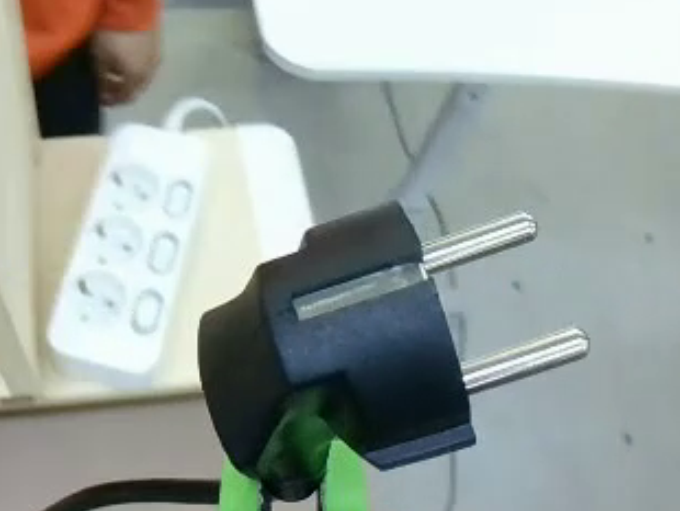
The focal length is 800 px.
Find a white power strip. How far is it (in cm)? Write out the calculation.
Position in the image: (121, 286)
Opposite edges: (78, 238), (180, 271)
Span in the image = sqrt((180 - 78)^2 + (271 - 238)^2) = 107 px
Real span ≈ 7.1 cm
Depth = focal length * real span / span in the image = 800 * 7.1 / 107 = 53.1 cm
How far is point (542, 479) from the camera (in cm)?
150.3
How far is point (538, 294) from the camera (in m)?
1.689
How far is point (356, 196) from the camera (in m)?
1.733
